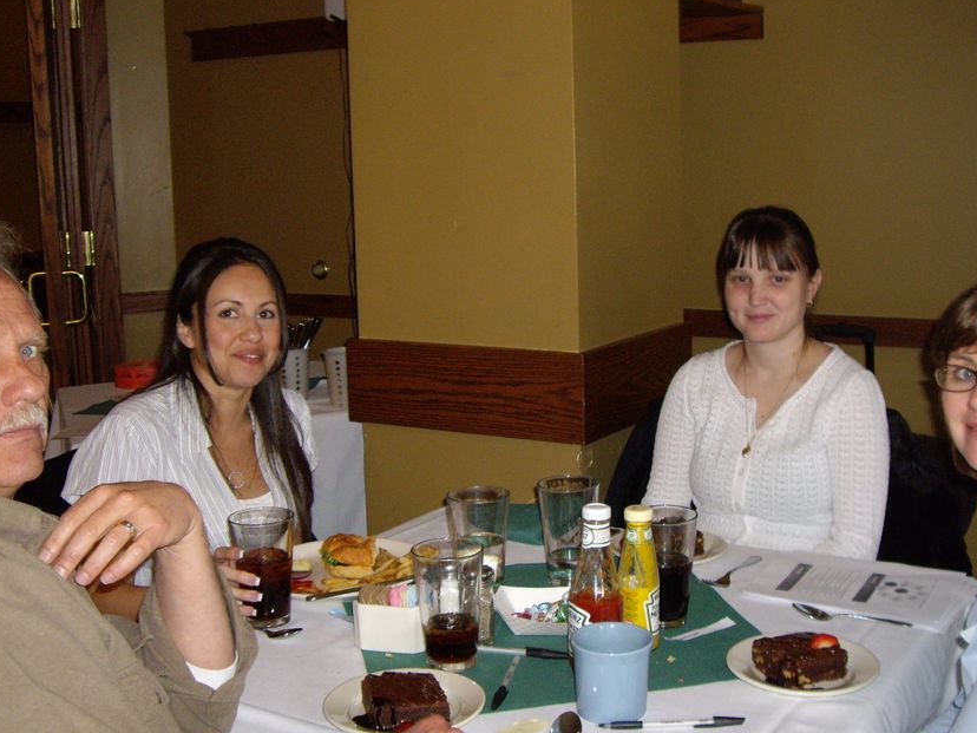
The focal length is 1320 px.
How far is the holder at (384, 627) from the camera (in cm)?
169.4
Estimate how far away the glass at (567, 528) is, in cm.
191.8
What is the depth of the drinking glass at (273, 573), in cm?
176.7
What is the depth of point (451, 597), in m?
1.603
